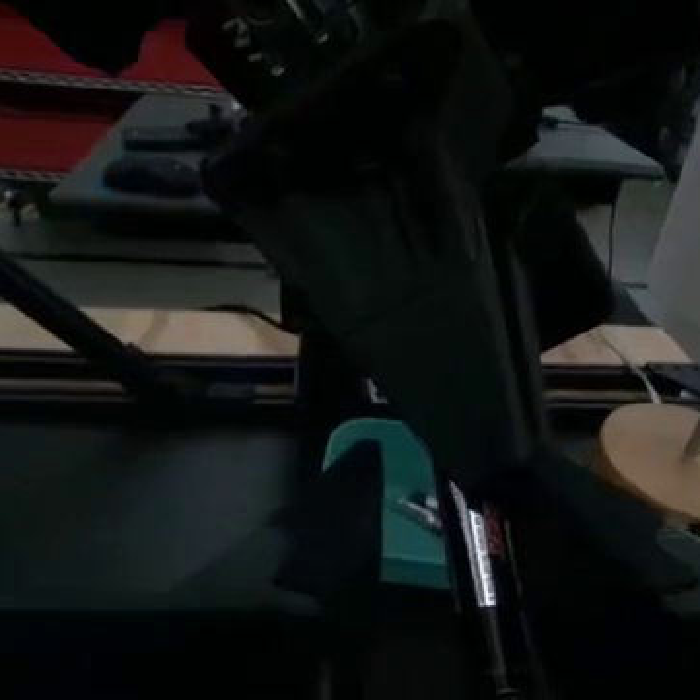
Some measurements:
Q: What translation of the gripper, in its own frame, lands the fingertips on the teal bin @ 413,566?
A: Right: 11 millimetres, down: 206 millimetres, forward: 224 millimetres.
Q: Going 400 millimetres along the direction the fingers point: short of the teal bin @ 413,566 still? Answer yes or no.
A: No.
